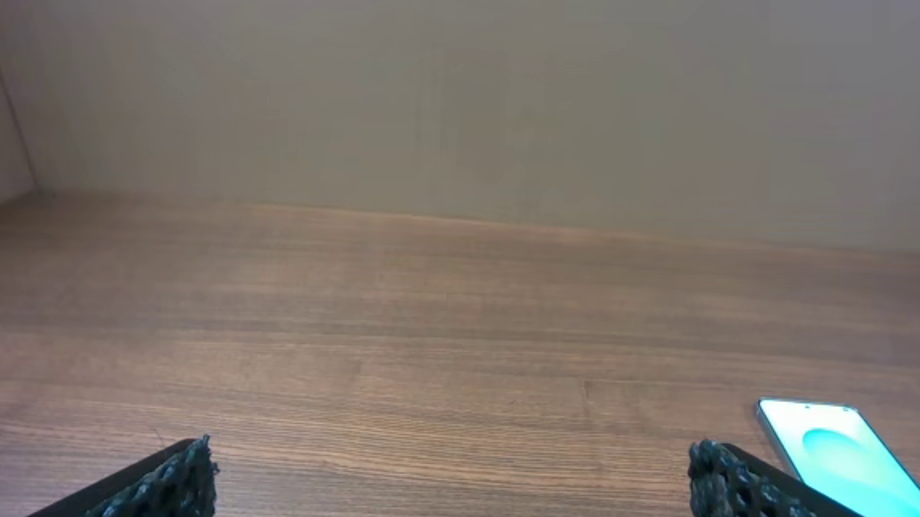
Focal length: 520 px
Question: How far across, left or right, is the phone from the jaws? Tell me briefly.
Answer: Best guess: 0.240 m right.

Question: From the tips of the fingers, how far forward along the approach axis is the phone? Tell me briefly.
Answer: About 0.176 m, forward only.

